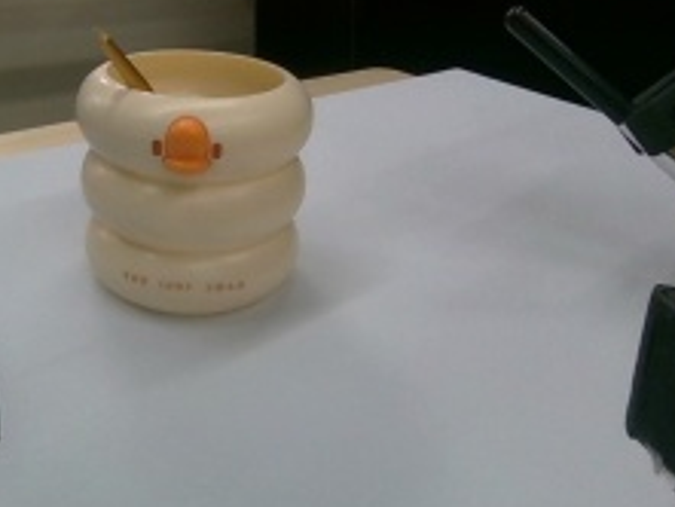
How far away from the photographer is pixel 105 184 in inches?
10.51

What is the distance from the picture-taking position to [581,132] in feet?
1.907

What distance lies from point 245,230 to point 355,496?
0.115 meters

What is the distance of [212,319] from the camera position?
0.295 metres

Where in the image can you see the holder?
(193, 181)

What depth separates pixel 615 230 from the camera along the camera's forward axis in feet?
1.397

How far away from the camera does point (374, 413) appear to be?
25.7 cm

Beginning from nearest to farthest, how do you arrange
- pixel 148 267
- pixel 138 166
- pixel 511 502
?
pixel 511 502 < pixel 138 166 < pixel 148 267

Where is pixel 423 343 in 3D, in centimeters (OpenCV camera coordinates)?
(3.7, 4.0, 30.0)

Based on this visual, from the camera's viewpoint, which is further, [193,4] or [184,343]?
[193,4]

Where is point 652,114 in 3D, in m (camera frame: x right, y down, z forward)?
(0.140, -0.062, 0.321)

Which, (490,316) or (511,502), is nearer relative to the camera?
(511,502)

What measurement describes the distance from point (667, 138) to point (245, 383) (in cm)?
21.9

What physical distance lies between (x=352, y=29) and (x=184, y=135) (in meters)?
1.416

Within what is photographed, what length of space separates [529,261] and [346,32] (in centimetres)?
130.3

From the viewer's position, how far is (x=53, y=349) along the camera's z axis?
0.262 meters

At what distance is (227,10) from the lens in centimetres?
180.2

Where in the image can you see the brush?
(575, 71)

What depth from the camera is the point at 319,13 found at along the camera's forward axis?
5.002 feet
